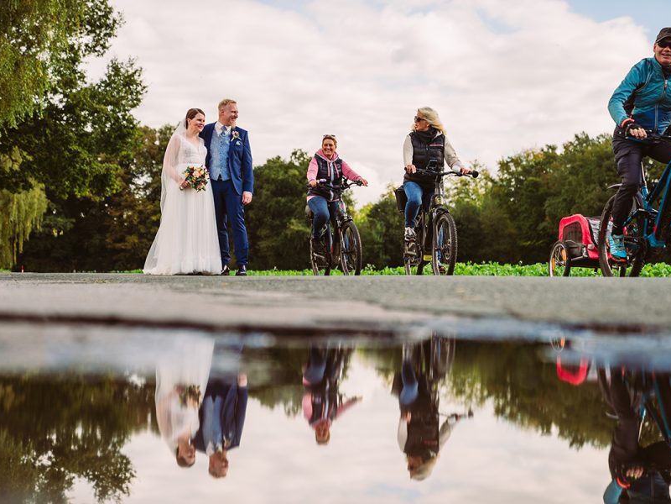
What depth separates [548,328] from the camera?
213cm

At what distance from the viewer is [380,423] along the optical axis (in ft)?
4.23

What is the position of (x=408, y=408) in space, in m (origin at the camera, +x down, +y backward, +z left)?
(0.26, -1.36, -0.12)

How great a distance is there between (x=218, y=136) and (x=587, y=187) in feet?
157

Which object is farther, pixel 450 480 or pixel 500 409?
pixel 500 409

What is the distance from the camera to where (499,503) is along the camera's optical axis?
1.03 metres

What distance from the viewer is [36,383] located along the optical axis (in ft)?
4.68

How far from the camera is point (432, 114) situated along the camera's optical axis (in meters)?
10.2

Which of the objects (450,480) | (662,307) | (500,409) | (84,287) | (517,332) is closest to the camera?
(450,480)

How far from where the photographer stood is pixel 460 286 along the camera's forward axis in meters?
4.08

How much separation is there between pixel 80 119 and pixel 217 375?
90.7ft

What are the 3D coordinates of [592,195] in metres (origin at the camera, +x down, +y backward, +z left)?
(-3.65, -52.42, -16.58)

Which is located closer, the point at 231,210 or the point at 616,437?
the point at 616,437

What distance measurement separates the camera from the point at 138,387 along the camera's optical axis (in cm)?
143

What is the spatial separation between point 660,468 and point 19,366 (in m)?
1.14

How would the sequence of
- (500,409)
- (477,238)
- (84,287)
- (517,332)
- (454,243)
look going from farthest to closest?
1. (477,238)
2. (454,243)
3. (84,287)
4. (517,332)
5. (500,409)

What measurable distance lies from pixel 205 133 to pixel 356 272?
275 centimetres

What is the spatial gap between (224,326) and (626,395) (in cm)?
111

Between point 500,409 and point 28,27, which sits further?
point 28,27

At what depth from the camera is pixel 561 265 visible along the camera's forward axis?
485 inches

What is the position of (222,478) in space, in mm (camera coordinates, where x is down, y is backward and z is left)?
(300, -1079, 150)

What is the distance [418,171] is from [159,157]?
53.2 metres

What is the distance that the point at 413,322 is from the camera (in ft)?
7.45
